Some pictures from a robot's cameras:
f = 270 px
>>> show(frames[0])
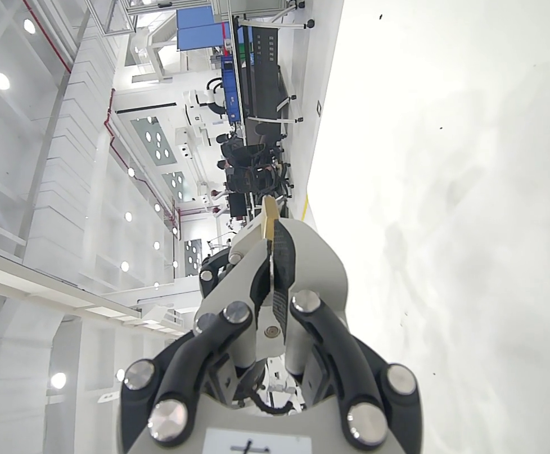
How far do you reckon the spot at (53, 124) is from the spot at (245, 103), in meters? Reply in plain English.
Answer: My estimate is 3.32 m.
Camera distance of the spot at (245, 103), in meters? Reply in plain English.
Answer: 3.25 m, roughly.
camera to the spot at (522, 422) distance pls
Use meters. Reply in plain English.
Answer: 0.18 m.
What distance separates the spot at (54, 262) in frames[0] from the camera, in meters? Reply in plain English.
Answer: 3.38 m or so.
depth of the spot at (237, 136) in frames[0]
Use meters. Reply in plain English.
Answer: Around 4.52 m.
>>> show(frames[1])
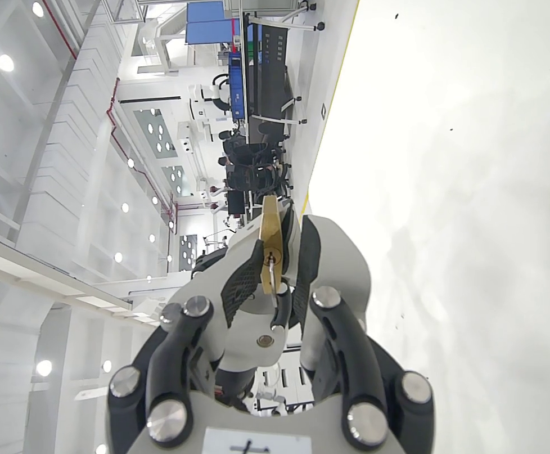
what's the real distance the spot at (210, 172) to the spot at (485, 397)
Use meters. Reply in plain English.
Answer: Straight line: 7.21 m.
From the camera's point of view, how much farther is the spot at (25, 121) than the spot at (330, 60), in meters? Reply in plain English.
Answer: My estimate is 1.16 m.
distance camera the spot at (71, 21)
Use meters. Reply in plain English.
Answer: That's 4.38 m.
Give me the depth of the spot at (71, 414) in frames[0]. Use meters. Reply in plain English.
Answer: Maybe 3.09 m.
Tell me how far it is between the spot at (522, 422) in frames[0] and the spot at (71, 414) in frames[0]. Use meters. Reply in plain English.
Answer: ~4.71 m
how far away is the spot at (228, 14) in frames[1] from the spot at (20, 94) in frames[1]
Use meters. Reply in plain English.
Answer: Estimated: 3.29 m.
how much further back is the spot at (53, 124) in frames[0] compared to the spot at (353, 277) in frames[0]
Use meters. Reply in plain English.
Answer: It's 3.56 m deeper.
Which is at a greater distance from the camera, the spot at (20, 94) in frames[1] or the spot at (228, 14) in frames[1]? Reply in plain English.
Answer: The spot at (20, 94) in frames[1], by depth.
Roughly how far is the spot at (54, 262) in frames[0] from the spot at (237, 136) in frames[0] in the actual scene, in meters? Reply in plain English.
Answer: Estimated: 3.32 m.
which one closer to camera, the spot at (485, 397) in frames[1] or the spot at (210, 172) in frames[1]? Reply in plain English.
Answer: That's the spot at (485, 397) in frames[1].
